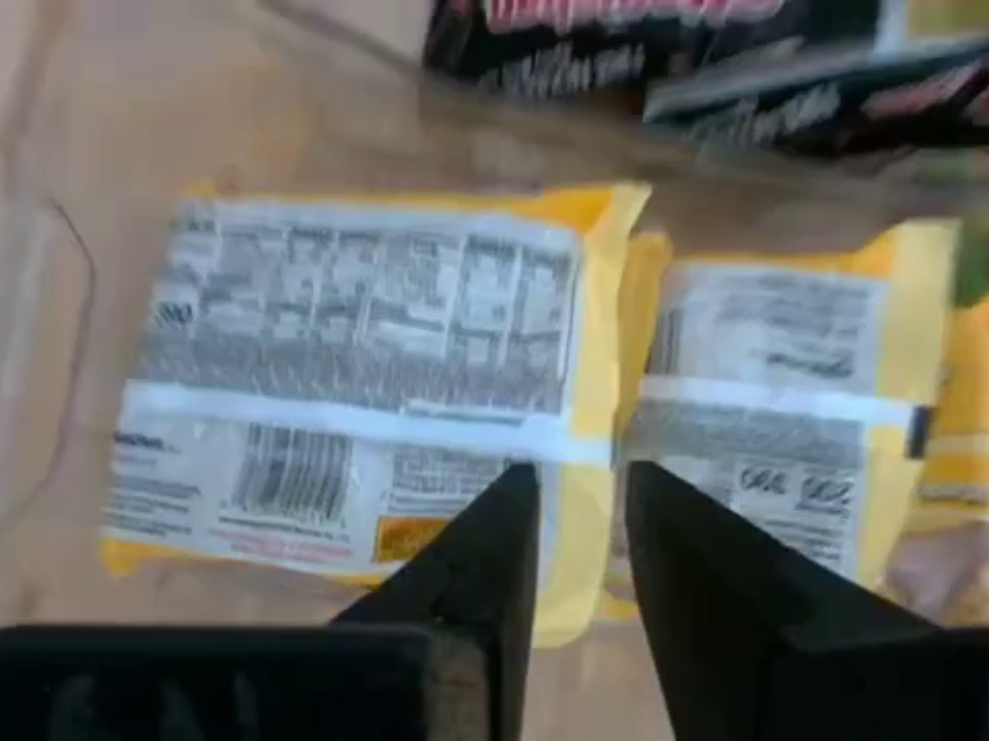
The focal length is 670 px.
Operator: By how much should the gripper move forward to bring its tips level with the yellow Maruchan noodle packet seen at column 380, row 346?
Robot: 73 mm
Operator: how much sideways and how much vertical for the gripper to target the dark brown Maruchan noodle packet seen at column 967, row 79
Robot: Right 119 mm, up 69 mm
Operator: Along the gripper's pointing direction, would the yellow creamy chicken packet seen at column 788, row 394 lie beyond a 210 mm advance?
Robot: No
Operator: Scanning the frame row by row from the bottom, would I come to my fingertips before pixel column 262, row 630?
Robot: No
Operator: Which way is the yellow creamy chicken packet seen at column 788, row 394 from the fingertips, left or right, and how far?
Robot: Right 69 mm
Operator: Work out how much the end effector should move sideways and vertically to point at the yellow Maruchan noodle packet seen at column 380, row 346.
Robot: Left 47 mm, up 0 mm
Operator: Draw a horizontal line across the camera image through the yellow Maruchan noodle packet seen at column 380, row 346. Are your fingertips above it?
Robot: No
